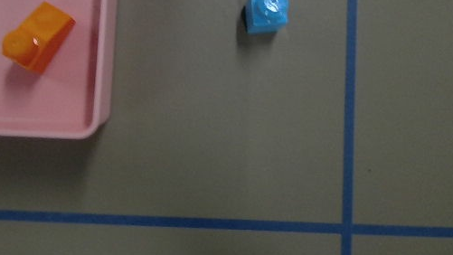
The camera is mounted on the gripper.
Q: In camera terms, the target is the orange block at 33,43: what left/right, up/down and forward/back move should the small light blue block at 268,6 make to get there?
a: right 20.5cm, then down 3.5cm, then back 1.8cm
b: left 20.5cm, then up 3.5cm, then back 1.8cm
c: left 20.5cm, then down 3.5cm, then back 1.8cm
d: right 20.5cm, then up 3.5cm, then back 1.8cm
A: c
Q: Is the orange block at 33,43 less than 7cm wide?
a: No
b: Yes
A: b
